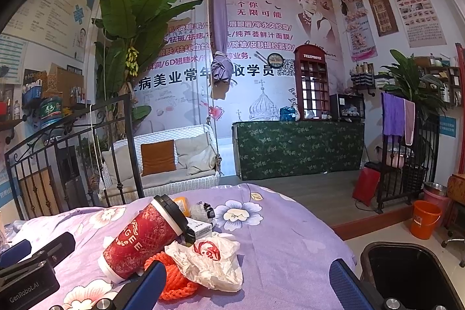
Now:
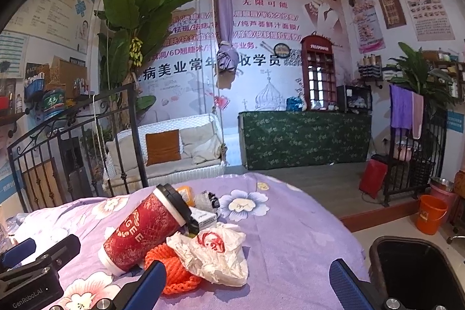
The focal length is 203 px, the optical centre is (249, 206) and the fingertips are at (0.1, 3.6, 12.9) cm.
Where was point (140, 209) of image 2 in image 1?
[139, 219]
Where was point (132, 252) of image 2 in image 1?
[131, 260]
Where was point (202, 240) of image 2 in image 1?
[198, 249]
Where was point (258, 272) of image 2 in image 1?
[252, 279]
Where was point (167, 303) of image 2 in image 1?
[165, 309]
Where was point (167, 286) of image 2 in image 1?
[165, 292]
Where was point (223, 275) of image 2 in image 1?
[219, 281]
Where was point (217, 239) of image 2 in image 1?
[212, 247]
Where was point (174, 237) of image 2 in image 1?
[171, 245]
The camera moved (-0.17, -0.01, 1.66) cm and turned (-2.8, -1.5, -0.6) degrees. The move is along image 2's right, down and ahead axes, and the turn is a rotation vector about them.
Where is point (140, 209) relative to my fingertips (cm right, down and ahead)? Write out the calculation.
Same point in image 1: (139, 219)
Lens distortion: too large to triangulate
Depth by eye: about 30.1 cm
Right of the camera: about -18.0 cm
Down from the camera: about 0.4 cm
From the fingertips = (right, down, depth) - fingertips = (-18.0, 0.4, 30.1) - (0.1, 3.6, 12.9) = (-18.1, -3.2, 17.2) cm
Would closing now pinch that exact spot? no
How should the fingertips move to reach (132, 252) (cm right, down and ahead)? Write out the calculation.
Same point in image 1: (131, 260)
Lens distortion: too large to triangulate
Depth by eye: about 28.5 cm
Right of the camera: about -19.1 cm
Down from the camera: about 7.5 cm
From the fingertips = (right, down, depth) - fingertips = (-19.1, 7.5, 28.5) - (0.1, 3.6, 12.9) = (-19.2, 3.9, 15.6) cm
Would closing now pinch that exact spot? no
